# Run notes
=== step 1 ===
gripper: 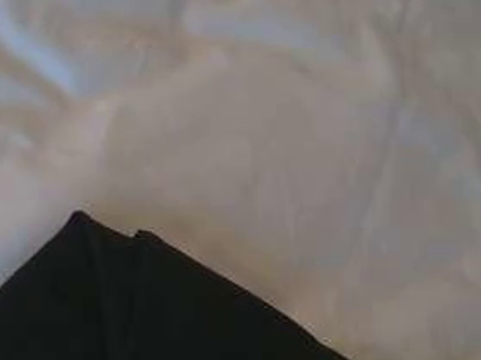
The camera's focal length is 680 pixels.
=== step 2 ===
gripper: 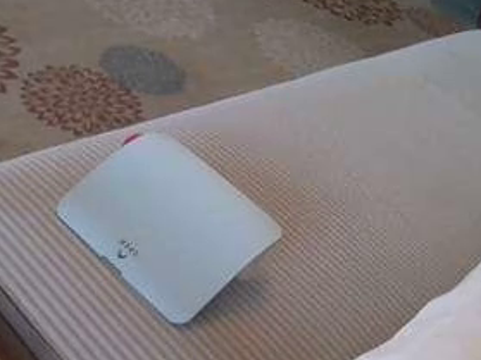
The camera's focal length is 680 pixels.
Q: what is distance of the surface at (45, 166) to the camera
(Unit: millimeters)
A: 748 mm
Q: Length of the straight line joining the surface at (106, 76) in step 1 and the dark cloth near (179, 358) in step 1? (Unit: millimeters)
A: 128 mm
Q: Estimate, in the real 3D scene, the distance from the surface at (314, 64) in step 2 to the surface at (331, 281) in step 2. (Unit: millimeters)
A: 1535 mm
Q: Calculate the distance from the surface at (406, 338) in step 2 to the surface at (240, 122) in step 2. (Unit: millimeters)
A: 546 mm
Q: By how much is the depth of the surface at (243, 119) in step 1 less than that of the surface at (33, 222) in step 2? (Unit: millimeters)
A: 339 mm
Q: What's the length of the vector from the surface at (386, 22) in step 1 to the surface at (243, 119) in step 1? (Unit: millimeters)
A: 170 mm
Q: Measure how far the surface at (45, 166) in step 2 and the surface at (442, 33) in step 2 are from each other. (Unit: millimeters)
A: 2338 mm
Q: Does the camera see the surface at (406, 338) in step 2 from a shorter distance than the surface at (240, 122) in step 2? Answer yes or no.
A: yes
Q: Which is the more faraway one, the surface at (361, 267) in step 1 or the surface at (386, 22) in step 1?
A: the surface at (386, 22) in step 1
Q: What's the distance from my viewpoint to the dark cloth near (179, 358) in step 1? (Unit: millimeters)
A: 240 mm
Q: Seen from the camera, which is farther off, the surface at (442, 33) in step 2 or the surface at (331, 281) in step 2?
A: the surface at (442, 33) in step 2
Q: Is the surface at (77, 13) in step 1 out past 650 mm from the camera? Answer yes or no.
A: no
